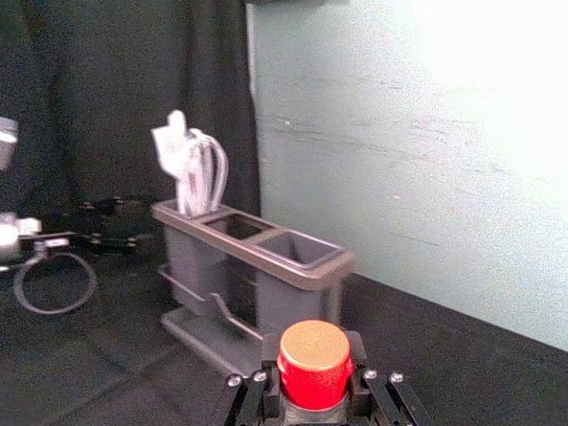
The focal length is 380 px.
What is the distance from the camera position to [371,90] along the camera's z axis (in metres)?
0.819

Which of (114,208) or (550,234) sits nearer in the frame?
(114,208)

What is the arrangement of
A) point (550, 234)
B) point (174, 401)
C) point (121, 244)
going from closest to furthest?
point (174, 401) < point (121, 244) < point (550, 234)

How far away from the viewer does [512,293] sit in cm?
74.6

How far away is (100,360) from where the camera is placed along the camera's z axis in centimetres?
42.0

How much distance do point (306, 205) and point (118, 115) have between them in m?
0.523

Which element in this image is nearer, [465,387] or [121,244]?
[465,387]

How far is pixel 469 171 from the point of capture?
734 mm

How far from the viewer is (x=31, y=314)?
0.493m

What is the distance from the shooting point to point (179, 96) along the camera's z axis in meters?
0.952

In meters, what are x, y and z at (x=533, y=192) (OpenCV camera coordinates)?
(0.451, -0.036, 0.672)

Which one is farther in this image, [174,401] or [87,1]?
[87,1]

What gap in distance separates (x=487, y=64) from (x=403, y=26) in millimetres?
179

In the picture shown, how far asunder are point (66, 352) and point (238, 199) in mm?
715

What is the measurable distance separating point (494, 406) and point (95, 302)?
0.494 meters

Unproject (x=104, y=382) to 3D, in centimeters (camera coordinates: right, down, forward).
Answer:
(-18.6, 17.6, 39.2)

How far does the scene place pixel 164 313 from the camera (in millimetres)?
501

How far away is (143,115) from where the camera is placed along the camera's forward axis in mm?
918

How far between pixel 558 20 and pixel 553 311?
20.17 inches

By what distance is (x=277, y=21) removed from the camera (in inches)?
36.35

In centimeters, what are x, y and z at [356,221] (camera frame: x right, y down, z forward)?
(18.2, 2.1, 94.5)

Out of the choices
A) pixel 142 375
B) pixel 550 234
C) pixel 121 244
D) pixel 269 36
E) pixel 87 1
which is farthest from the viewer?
pixel 269 36

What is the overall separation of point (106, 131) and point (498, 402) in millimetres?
894
